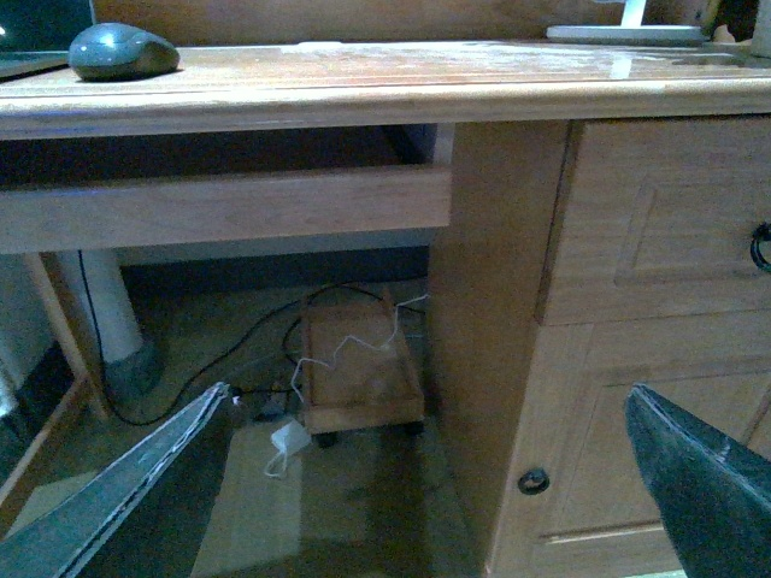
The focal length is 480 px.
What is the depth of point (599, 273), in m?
0.449
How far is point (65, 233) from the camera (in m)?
0.335
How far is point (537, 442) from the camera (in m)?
0.570
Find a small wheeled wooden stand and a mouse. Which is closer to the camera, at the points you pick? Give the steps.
Small wheeled wooden stand: at (358, 375), depth ~ 109.0 cm
Mouse: at (124, 52), depth ~ 37.7 cm
Compare the depths: 37.7 < 109.0
Closer to the camera: mouse
